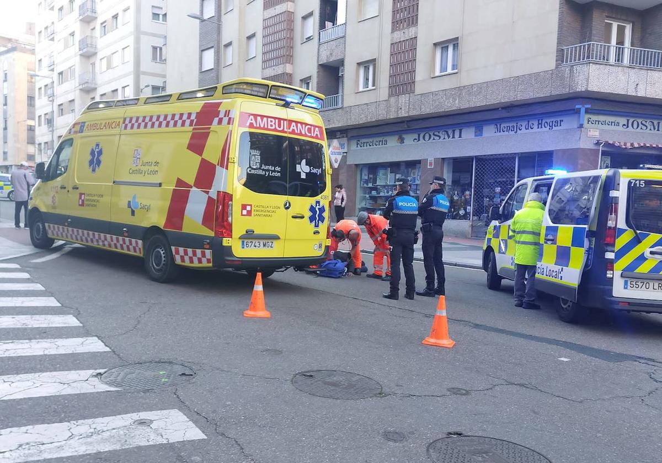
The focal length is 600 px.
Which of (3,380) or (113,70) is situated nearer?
(3,380)

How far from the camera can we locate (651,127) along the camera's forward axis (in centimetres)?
1789

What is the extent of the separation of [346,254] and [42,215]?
19.8ft

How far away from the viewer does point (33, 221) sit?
1214cm

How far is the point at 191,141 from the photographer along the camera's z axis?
8344mm

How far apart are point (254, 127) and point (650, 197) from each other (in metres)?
4.96

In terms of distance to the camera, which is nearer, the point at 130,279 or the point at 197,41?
the point at 130,279

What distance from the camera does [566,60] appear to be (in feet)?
56.2

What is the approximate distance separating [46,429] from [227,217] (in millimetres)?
4451

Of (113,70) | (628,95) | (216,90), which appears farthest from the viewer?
(113,70)

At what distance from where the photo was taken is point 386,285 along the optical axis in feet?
33.4

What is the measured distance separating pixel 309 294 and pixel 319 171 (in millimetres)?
1823

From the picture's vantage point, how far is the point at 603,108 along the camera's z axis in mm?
17234

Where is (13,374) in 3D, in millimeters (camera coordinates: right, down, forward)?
(-2452, 1106, 4656)

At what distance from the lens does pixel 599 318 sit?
27.2 feet

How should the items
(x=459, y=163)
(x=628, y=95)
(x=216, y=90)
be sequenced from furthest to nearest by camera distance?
(x=459, y=163)
(x=628, y=95)
(x=216, y=90)

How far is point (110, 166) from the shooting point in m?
9.91

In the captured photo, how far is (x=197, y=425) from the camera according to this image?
3.78 metres

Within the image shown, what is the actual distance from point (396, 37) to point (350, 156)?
564cm

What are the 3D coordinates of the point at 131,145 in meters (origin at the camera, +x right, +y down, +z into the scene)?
(-3.14, -1.35, 9.48)

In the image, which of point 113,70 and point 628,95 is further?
point 113,70

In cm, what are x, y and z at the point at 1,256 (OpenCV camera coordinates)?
(-599, 46, 1096)

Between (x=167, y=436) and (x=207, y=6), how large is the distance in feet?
112
